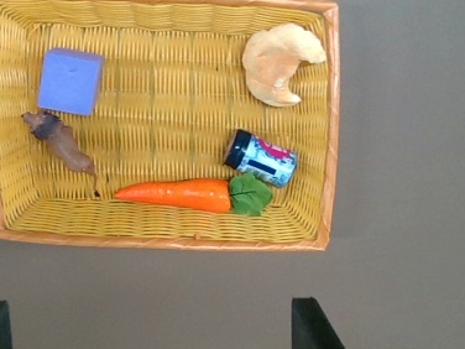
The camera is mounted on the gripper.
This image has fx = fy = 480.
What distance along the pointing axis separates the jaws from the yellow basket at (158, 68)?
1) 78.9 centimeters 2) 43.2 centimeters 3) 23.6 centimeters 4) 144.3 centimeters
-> 2) 43.2 centimeters
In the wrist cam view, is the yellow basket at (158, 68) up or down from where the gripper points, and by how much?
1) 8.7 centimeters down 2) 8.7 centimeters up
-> 2) 8.7 centimeters up
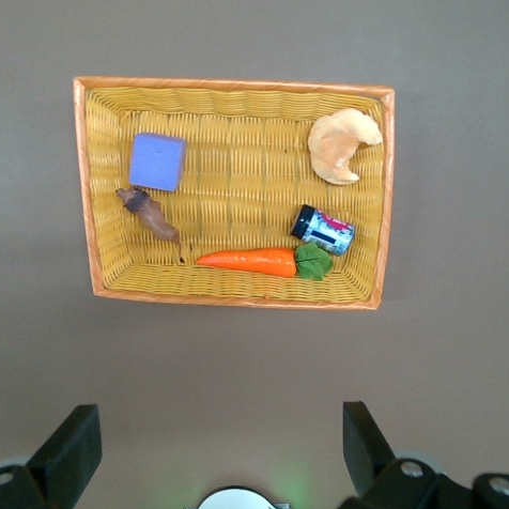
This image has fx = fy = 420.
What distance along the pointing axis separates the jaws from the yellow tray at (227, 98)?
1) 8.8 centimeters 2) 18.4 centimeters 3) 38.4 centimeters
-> 3) 38.4 centimeters
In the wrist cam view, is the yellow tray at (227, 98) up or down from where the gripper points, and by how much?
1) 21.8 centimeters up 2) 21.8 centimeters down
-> 1) 21.8 centimeters up
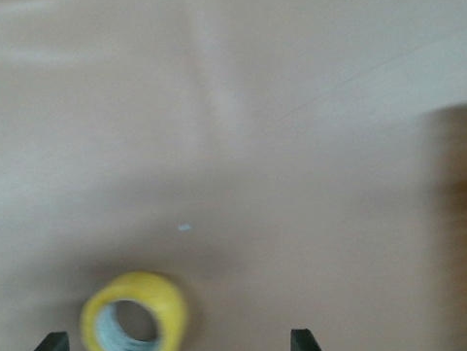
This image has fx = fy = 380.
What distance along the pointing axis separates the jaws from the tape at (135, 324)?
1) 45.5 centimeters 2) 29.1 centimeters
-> 2) 29.1 centimeters
